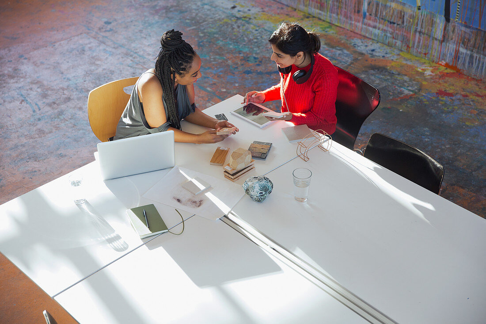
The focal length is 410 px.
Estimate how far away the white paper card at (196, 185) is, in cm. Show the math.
Edge pixels: (181, 185), (211, 186)
Physical size ≈ 14.9 cm
Size in the image = sqrt((211 - 181)^2 + (186 - 185)^2) = 30 px
Depth = focal length * physical size / size in the image = 410 * 14.9 / 30 = 203.6 cm
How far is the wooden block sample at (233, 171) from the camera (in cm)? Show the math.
Edge pixels: (223, 169), (253, 164)
Physical size ≈ 15.8 cm
Size in the image = sqrt((253 - 223)^2 + (169 - 164)^2) = 30 px
Depth = focal length * physical size / size in the image = 410 * 15.8 / 30 = 215.9 cm
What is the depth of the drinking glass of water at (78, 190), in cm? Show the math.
Edge pixels: (74, 174), (81, 204)
Physical size ≈ 15.2 cm
Size in the image = sqrt((81 - 74)^2 + (204 - 174)^2) = 31 px
Depth = focal length * physical size / size in the image = 410 * 15.2 / 31 = 201.0 cm
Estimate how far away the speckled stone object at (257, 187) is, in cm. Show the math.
Edge pixels: (247, 178), (267, 197)
Physical size ≈ 12.9 cm
Size in the image = sqrt((267 - 247)^2 + (197 - 178)^2) = 28 px
Depth = focal length * physical size / size in the image = 410 * 12.9 / 28 = 188.9 cm
